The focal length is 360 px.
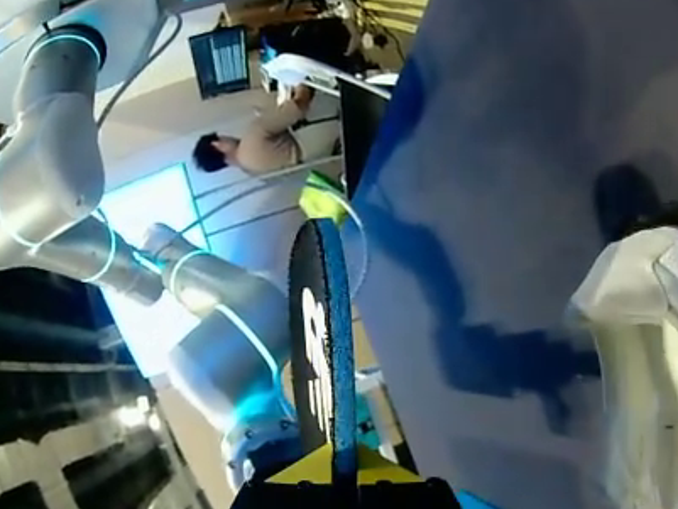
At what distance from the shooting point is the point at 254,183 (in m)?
1.975

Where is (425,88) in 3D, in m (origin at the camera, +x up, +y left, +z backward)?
(0.196, -0.097, -0.378)

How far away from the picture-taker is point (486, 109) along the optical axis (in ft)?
0.980

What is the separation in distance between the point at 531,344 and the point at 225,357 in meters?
0.319

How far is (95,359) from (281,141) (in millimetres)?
6256

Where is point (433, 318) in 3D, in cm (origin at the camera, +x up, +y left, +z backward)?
(-9.8, -14.8, -53.9)

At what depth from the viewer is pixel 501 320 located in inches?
14.50

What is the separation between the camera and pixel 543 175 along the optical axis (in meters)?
0.258

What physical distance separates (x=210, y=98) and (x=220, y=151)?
82.0 centimetres

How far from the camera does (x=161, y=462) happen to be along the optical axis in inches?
232.53

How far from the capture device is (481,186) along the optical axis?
0.344 m

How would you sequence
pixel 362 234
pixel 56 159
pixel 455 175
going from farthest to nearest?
pixel 362 234
pixel 455 175
pixel 56 159

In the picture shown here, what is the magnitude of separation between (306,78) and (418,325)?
939 millimetres

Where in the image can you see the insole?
(323, 333)

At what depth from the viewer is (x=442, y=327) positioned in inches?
20.34

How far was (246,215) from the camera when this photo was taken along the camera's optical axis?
82.18 inches

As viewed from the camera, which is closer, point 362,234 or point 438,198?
point 438,198

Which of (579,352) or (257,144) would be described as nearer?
(579,352)
